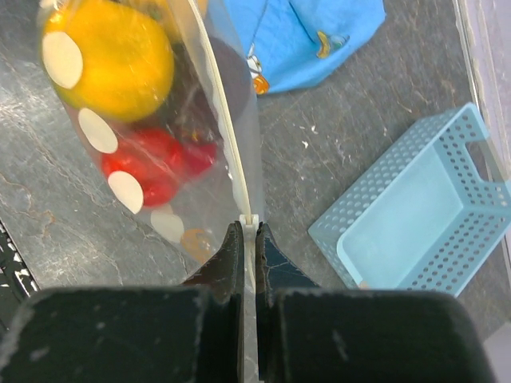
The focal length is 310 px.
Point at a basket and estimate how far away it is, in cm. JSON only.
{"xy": [419, 223], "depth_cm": 51.2}
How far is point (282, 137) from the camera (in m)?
0.41
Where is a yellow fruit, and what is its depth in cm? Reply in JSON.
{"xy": [124, 83], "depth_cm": 18.0}
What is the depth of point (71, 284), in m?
0.33
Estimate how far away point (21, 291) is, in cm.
31.1
